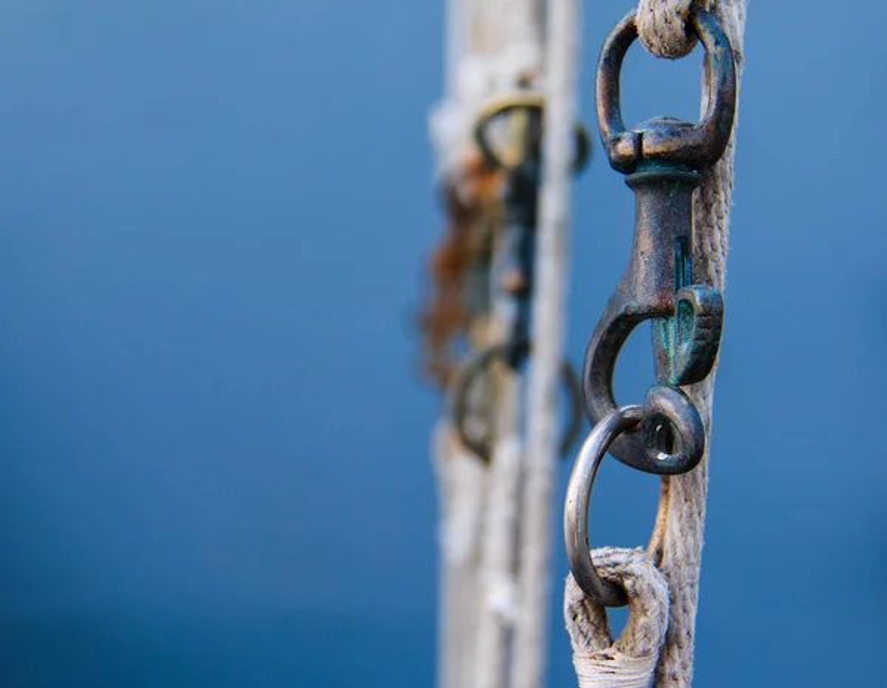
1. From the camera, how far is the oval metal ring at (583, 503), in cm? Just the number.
31.8
